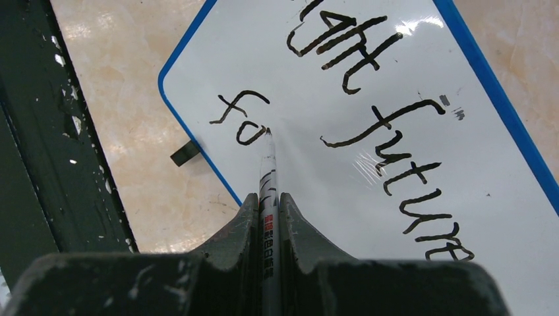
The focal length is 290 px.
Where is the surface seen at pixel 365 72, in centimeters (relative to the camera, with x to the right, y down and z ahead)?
(4.6, -4.7, 15.3)

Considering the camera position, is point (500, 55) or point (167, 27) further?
point (500, 55)

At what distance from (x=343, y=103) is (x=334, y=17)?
1.82 inches

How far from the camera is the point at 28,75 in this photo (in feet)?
0.852

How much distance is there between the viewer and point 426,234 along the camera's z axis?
0.598ft

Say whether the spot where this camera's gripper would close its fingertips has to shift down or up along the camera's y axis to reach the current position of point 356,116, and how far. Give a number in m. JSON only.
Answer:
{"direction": "up", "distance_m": 0.046}

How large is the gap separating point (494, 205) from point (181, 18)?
0.292 meters

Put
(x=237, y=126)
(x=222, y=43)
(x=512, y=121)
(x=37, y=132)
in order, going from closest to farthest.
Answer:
(x=512, y=121) < (x=222, y=43) < (x=237, y=126) < (x=37, y=132)

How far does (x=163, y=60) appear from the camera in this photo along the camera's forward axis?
0.903 feet

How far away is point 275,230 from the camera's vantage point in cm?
10.6

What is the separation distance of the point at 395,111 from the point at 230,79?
0.114m

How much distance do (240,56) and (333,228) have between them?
138 millimetres

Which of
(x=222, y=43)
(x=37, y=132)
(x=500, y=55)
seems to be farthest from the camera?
(x=500, y=55)

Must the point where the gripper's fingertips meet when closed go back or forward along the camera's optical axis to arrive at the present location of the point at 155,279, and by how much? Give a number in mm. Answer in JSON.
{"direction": "back", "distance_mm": 116}

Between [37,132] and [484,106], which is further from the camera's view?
[37,132]

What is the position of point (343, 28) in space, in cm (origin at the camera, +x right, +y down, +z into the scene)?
(3.3, -6.9, 14.8)

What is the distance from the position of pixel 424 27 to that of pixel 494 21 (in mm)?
272

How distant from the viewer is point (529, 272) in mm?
150

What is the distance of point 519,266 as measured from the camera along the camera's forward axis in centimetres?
15.2

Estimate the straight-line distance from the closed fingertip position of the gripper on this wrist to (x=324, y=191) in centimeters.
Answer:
6.3

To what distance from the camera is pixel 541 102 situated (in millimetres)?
331

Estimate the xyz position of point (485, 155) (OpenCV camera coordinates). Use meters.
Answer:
(0.104, -0.002, 0.142)

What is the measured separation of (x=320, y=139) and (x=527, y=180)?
0.359ft

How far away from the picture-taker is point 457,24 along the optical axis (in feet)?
0.407

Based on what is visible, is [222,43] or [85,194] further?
[85,194]

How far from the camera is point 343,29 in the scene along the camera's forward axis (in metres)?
0.148

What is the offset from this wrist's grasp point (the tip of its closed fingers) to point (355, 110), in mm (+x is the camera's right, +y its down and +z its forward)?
(48, -49, 17)
